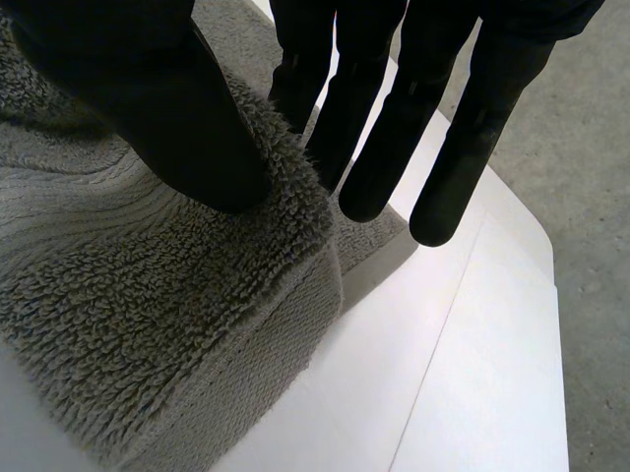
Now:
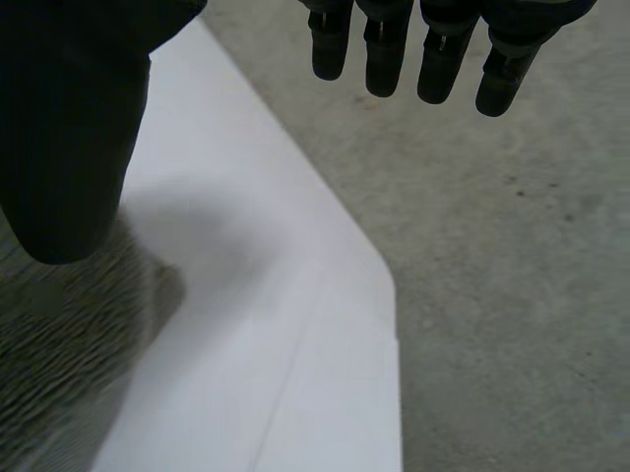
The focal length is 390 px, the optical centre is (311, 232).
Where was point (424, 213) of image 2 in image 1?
[585, 173]
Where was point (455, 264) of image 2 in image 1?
[624, 223]
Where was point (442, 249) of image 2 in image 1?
[607, 208]
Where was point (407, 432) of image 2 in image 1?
[571, 402]
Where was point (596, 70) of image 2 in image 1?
out of view
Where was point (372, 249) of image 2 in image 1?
[527, 211]
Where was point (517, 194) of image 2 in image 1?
out of view
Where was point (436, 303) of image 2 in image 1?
[602, 265]
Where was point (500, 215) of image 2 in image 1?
out of view
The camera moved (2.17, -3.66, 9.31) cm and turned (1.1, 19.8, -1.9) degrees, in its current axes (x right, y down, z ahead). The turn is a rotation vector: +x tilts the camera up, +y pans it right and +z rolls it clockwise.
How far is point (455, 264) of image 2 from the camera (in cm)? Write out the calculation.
Same point in image 1: (624, 223)
Lens distortion: small
With the camera's turn undone = (624, 223) rotated by (-1.1, -19.8, 1.9) degrees = (445, 238)
Parallax in y = 238 - 264 = -26 px
Pixels from centre = 238 - 232 = 6 px
Depth = (focal length * move down - pixels from centre * move ahead) / parallax = (390 * (-3.66) - 6 * 9.31) / (-26) = (-1427.4 - 55.86) / (-26) = -1483.26 / (-26) = 57.0 cm
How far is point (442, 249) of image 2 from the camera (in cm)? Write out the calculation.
Same point in image 1: (607, 208)
Lens distortion: small
With the camera's turn undone = (607, 208) rotated by (-1.1, -19.8, 1.9) degrees = (433, 225)
Parallax in y = 225 - 249 = -24 px
Pixels from centre = 225 - 232 = -7 px
Depth = (focal length * move down - pixels from centre * move ahead) / parallax = (390 * (-3.66) - (-7) * 9.31) / (-24) = (-1427.4 - (-65.17)) / (-24) = -1362.23 / (-24) = 56.8 cm
